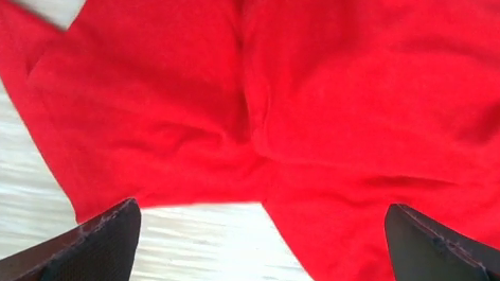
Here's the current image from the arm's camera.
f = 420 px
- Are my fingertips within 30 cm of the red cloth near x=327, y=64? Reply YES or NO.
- YES
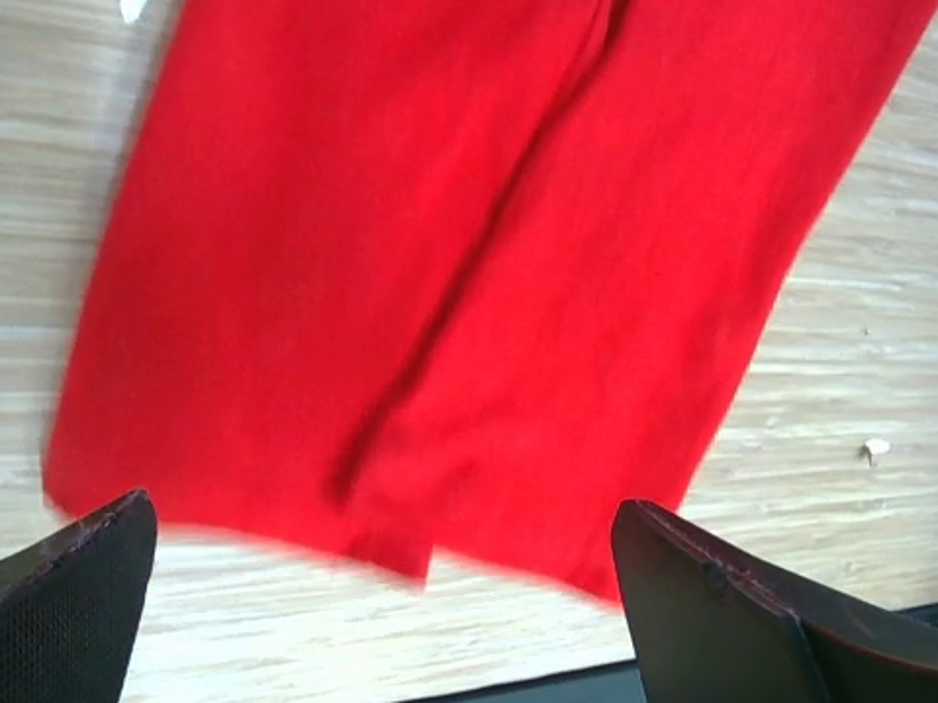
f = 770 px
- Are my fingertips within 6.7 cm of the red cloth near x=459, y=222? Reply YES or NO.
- NO
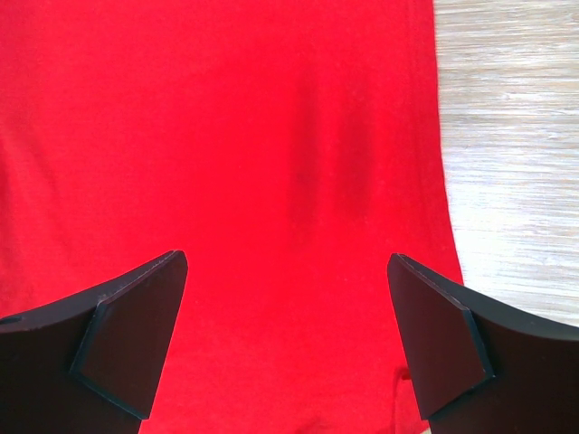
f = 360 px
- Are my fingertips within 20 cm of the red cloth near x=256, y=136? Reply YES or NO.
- YES
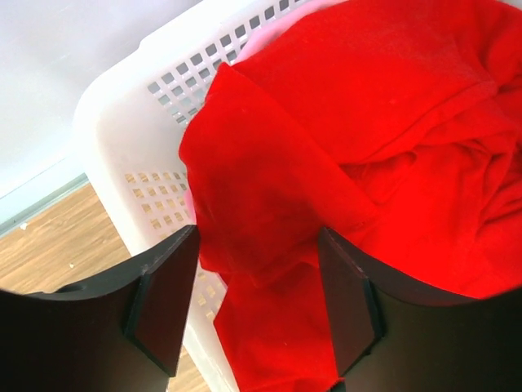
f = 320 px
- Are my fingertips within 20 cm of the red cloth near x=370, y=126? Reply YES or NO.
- YES
